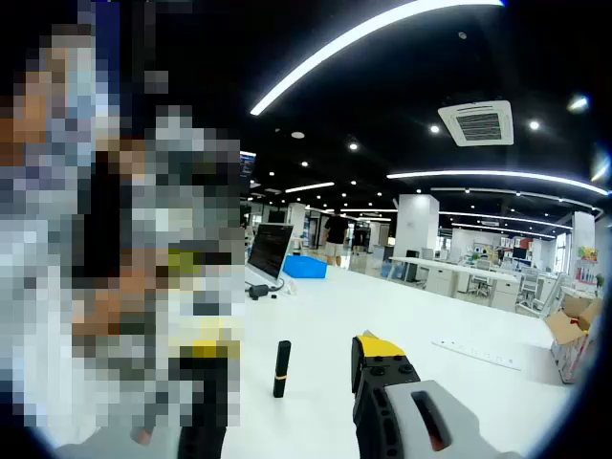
I'd like the distance from the camera to point column 373, row 244. Around 18.3 ft.
I'd like the distance from the camera to point column 399, row 228. Around 17.8 ft.
I'd like the distance from the camera to point column 376, row 282. Around 3.7 ft.
I'd like the distance from the camera to point column 420, row 220. Around 16.3 ft.
I'd like the distance from the camera to point column 353, row 142. Around 10.9 ft.
